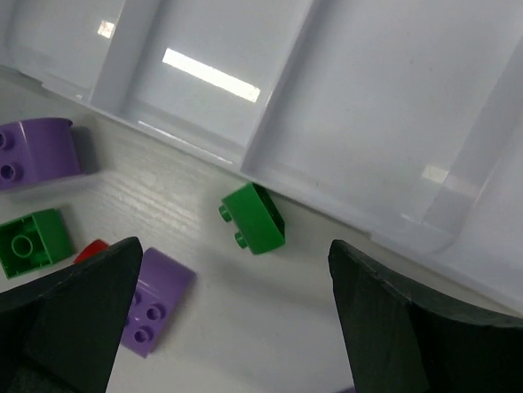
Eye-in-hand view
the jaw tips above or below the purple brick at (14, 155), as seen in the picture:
below
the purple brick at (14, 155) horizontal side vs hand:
left
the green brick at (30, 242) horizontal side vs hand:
left
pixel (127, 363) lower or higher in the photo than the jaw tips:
lower
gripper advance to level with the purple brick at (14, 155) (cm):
4.7
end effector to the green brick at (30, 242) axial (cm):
2.7
